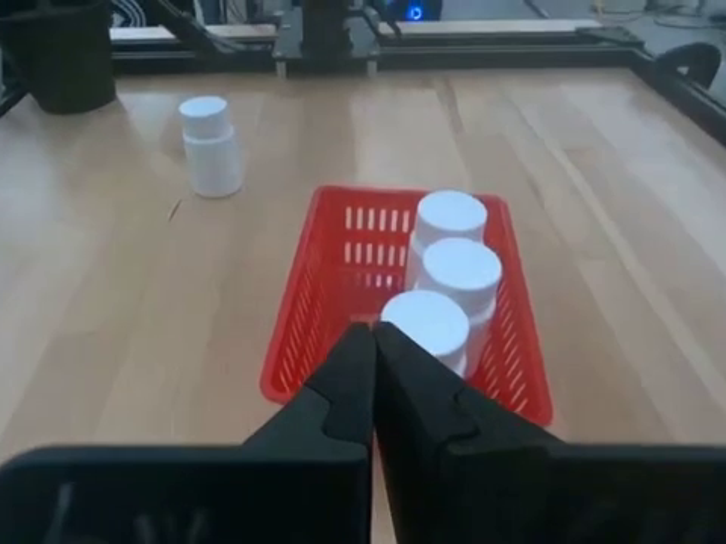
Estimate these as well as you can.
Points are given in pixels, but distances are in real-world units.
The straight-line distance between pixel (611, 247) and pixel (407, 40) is 39.4 cm.
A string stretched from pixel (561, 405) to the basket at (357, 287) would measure 13.1 cm.
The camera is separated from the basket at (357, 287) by 31.1 cm.
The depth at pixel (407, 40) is 61.3 cm.
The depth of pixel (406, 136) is 46.6 cm.
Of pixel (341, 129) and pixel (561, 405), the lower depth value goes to pixel (561, 405).
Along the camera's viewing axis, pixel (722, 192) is 40.7 cm out.
